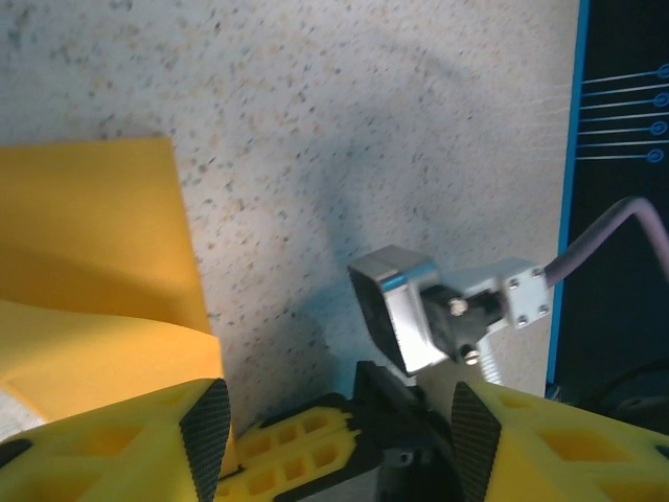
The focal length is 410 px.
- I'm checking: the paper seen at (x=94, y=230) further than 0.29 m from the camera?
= No
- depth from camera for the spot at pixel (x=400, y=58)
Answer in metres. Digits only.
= 0.230
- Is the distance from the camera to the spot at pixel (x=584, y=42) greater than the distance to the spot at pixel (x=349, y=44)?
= Yes
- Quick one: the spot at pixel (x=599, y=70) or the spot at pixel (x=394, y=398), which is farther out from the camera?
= spot at pixel (x=599, y=70)
